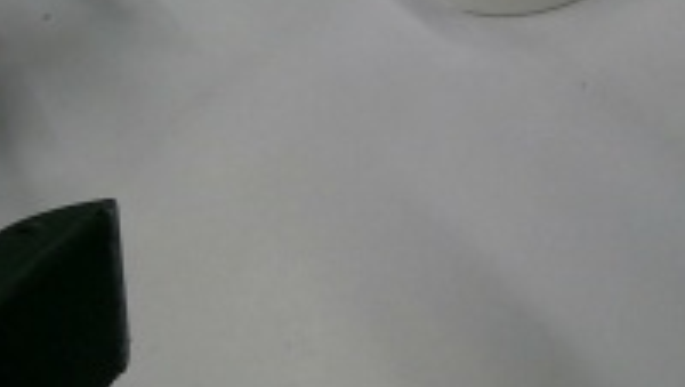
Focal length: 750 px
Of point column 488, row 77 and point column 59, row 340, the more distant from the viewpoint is point column 488, row 77.
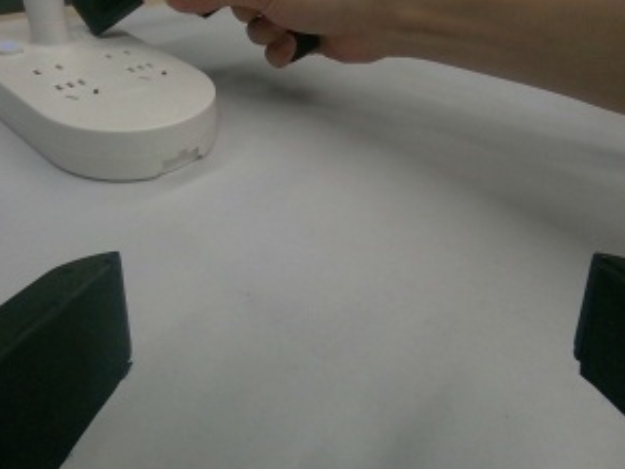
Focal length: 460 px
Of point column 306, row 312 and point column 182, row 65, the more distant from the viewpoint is point column 182, row 65.
